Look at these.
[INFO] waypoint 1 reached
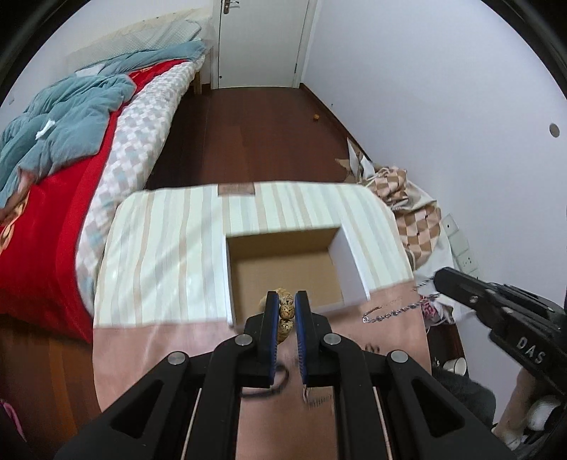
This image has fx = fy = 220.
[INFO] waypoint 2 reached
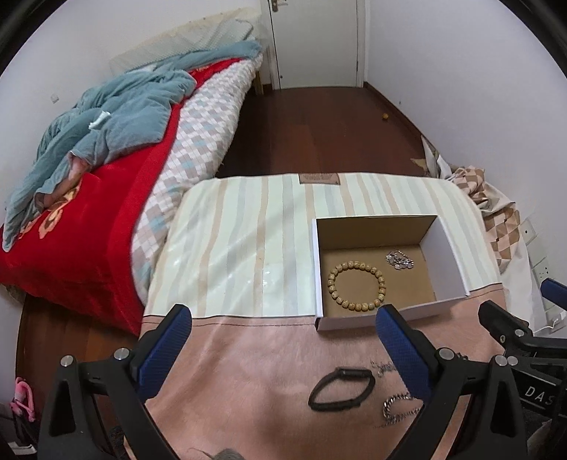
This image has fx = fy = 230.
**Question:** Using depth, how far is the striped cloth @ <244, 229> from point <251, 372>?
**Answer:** About 8.5 inches

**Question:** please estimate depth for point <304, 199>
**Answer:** About 15.1 inches

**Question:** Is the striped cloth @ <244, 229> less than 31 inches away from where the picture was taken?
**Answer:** Yes

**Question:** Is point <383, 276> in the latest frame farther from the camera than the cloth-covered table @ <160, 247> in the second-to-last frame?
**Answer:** No

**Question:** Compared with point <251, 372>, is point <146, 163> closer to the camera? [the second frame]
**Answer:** No

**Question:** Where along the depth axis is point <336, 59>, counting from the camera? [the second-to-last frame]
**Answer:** About 48.9 inches

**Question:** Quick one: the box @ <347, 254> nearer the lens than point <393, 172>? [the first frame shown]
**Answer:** Yes

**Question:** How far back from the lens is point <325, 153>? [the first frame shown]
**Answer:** About 52.1 inches

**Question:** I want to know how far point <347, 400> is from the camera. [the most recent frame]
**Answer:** About 7.8 inches

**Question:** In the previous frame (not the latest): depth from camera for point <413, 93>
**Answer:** About 29.1 inches

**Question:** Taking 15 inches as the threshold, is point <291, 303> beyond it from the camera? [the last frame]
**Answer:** No

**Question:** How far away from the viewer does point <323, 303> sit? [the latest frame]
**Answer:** About 10.9 inches

